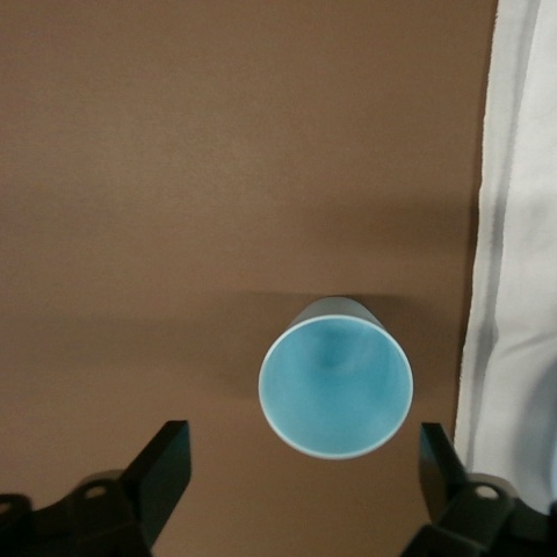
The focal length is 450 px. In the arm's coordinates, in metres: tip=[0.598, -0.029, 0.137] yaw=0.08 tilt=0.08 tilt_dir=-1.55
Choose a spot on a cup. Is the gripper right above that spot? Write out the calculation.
Cup: at (337, 376)
Where the gripper would land: (317, 342)
Gap right in the image ≈ 0.013 m
Gap up in the image ≈ -0.024 m
Image right, in the arm's axes = (cos(yaw), sin(yaw)) = (cos(0.08), sin(0.08)) = (0.997, 0.080)
Image up, in the arm's axes = (-sin(yaw), cos(yaw)) = (-0.080, 0.997)
Move = gap right * image right + gap up * image up = 0.013 * (0.997, 0.080) + (-0.024) * (-0.080, 0.997) = (0.015, -0.023) m
New position = tip + move = (0.598, -0.029) + (0.015, -0.023) = (0.613, -0.052) m
Distance to move = sqrt(0.015^2 + (-0.023)^2) = 0.027 m
Lined up (within 0.02 m)? 0.027 >= 0.02, so no
